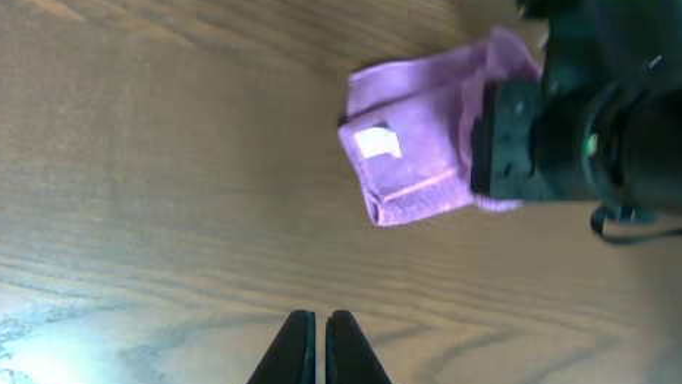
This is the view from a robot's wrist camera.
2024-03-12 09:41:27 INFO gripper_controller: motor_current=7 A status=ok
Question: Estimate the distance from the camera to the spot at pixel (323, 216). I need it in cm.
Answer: around 35.8 centimeters

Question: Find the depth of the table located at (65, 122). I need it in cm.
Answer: around 29.9 centimeters

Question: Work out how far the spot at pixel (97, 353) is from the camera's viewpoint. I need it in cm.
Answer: around 29.7 centimeters

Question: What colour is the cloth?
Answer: The cloth is purple.

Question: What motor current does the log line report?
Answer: The log line reports a motor current of 7 A.

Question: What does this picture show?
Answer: A folded cloth lies on a wooden surface, with dark gripper fingers at the bottom edge and a piece of dark machinery partly covering the cloth at the right.

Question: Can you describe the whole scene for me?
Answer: The view looks down on a brown surface with visible wood grain, and a bright patch of light shines at the lower left. A folded cloth with a small pale tag-like patch lies near the top, partly hidden by dark mechanical equipment on the right. Two dark, pointed gripper fingers poke in from the bottom edge.

